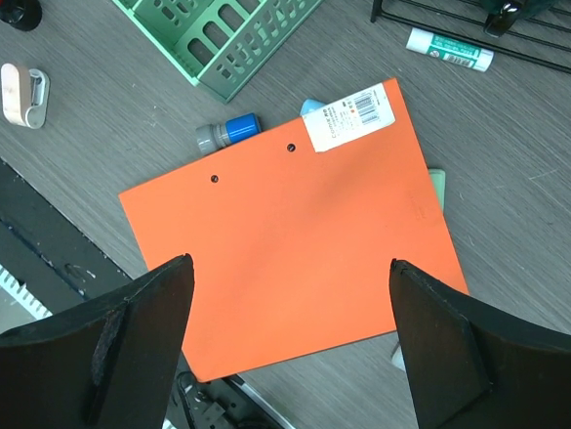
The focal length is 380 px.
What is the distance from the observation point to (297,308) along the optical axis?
0.400 metres

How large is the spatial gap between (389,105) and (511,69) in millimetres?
135

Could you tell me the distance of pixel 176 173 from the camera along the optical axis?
0.408m

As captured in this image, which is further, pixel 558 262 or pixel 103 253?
pixel 103 253

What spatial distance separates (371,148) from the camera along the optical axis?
36.0 centimetres

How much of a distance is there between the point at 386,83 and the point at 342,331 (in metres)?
0.248

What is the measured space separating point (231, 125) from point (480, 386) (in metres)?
0.354

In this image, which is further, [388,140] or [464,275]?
[464,275]

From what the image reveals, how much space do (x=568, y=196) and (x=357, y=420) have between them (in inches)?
12.96

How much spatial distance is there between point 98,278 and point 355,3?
422 millimetres

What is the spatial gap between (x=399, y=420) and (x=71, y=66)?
0.548m

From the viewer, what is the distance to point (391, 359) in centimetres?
41.6

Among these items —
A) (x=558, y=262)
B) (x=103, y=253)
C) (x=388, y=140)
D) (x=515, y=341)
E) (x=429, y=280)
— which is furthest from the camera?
(x=103, y=253)

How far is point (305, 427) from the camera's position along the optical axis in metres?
0.440

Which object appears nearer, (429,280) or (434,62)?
(429,280)

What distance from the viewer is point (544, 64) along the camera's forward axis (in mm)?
359

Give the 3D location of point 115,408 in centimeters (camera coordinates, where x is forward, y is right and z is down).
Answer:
(8.6, -3.8, 4.4)

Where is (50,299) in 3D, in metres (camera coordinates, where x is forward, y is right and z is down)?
(0.475, -0.290, 0.105)

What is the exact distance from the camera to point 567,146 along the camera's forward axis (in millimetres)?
367

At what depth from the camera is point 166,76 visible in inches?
16.76

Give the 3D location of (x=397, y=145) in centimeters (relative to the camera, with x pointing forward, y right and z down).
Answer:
(35.5, 10.5, -6.5)

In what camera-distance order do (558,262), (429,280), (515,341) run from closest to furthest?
(515,341), (429,280), (558,262)

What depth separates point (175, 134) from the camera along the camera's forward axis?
0.430 metres
